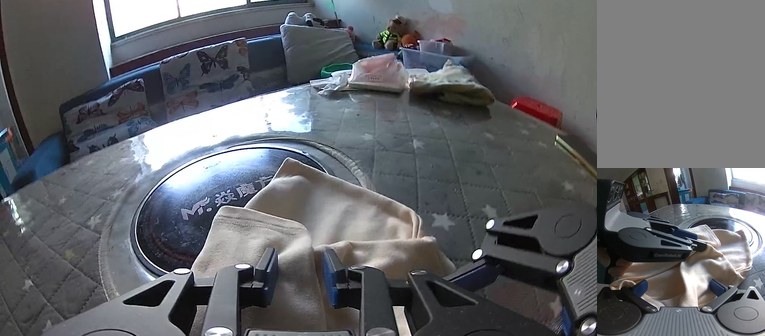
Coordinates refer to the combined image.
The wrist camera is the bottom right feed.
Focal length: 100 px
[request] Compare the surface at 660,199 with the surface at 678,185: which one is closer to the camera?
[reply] surface at 660,199
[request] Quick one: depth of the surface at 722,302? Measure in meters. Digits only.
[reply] 0.061
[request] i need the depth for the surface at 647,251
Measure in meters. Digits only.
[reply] 0.086
